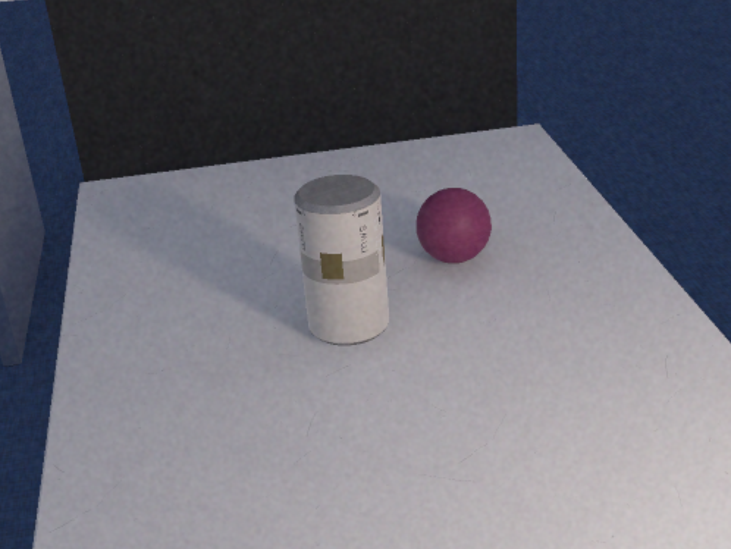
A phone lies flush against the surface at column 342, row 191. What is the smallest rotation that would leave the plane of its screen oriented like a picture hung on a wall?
90°.
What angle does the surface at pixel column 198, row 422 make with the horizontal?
0°.
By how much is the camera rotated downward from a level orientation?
28°.
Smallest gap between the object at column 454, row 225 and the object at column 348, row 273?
7.6 cm.
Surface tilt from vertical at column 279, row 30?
0°.
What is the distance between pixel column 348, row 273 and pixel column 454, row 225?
14.1 cm.
